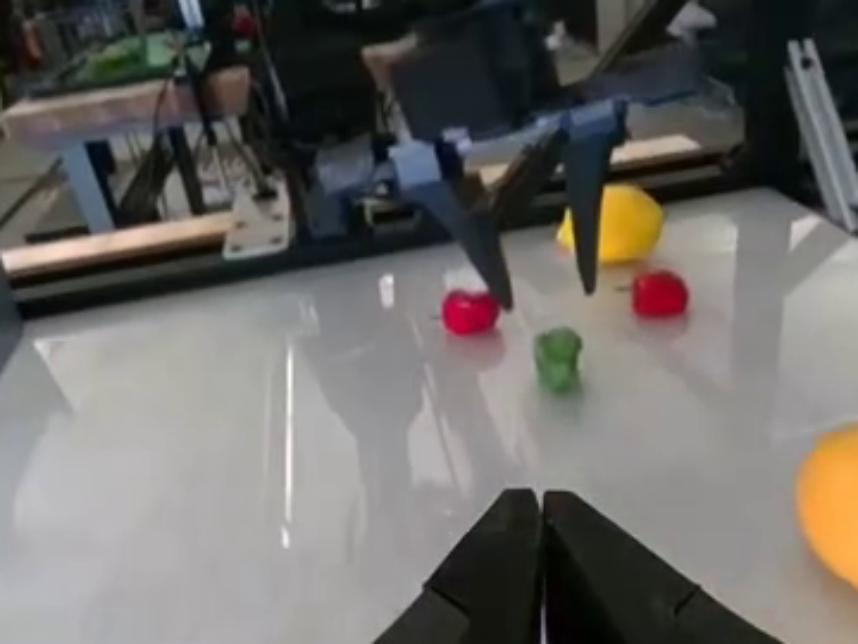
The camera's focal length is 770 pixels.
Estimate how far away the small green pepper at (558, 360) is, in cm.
39.7
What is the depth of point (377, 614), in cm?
29.4
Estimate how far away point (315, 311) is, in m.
0.52
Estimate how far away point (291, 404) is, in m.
0.43
